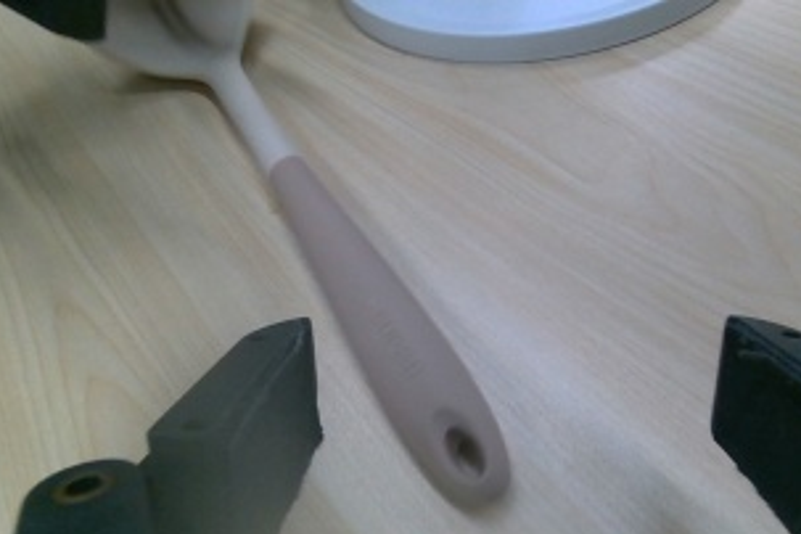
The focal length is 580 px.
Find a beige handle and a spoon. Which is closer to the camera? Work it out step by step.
Beige handle: pixel (432, 403), depth ~ 14.9 cm
Spoon: pixel (175, 38), depth ~ 25.2 cm
Depths: 14.9 < 25.2
Answer: beige handle
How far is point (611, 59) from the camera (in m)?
0.225
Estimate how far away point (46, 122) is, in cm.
26.8
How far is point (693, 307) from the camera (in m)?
0.160
